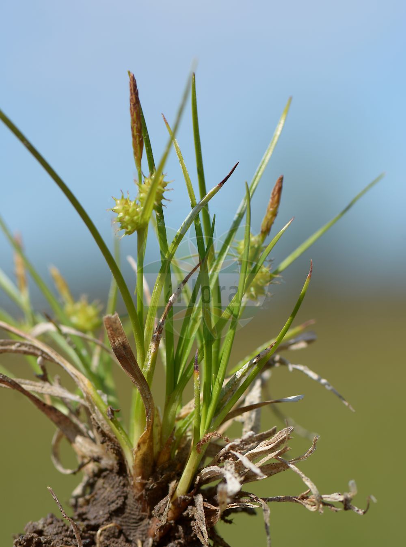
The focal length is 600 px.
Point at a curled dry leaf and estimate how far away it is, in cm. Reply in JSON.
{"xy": [146, 397], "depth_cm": 9.7}
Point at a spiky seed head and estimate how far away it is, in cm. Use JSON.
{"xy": [136, 121], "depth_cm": 9.1}
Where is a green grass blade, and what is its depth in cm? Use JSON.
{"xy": [163, 252], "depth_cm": 9.8}
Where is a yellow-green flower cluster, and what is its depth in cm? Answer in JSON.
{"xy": [262, 271], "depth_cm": 10.7}
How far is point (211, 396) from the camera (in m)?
0.102
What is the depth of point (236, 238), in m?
0.111
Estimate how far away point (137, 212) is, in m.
0.092
